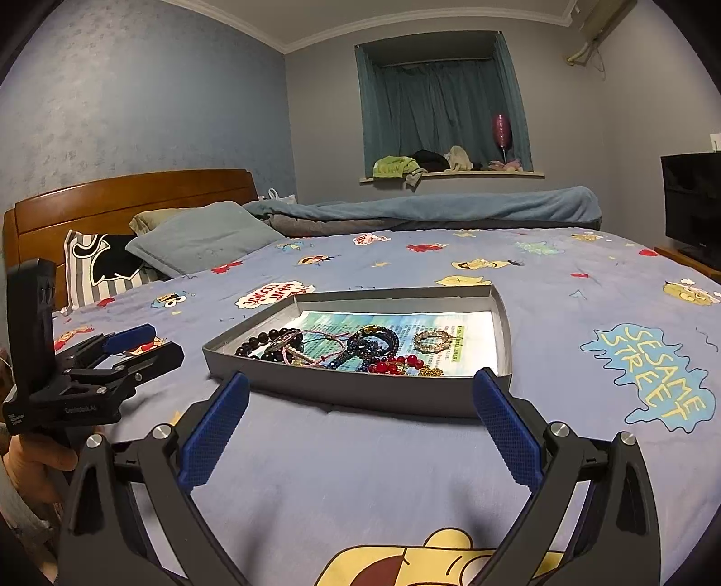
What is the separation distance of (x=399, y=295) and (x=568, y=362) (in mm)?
226

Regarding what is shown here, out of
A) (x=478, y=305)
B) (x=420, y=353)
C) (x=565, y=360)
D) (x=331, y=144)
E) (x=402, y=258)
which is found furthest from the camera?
(x=331, y=144)

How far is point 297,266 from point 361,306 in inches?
17.86

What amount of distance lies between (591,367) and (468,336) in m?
0.137

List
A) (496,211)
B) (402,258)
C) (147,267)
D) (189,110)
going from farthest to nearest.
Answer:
1. (189,110)
2. (496,211)
3. (147,267)
4. (402,258)

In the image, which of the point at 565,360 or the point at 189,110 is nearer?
the point at 565,360

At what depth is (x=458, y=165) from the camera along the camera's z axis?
217.4cm

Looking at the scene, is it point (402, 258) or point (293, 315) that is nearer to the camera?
point (293, 315)

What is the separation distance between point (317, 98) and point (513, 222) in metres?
2.226

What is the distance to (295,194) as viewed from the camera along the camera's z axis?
8.379 ft

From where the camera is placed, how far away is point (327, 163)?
2.405 metres

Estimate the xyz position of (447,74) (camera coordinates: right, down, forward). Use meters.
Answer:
(0.948, -2.367, 2.227)

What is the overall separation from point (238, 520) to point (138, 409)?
7.54 inches

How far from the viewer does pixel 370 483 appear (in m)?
0.132

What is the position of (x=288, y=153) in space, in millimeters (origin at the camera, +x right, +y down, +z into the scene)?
(-687, -1335, 2362)

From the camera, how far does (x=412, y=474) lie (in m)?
0.133

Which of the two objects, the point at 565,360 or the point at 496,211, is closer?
the point at 565,360

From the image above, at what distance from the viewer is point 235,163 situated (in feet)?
5.760

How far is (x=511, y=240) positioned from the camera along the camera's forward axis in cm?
77.0

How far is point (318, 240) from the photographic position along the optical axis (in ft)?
3.909

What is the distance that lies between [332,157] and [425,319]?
2.432m

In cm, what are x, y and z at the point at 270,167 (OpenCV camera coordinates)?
(-76.9, -108.1, 214.5)

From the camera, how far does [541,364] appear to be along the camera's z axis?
20.0 cm
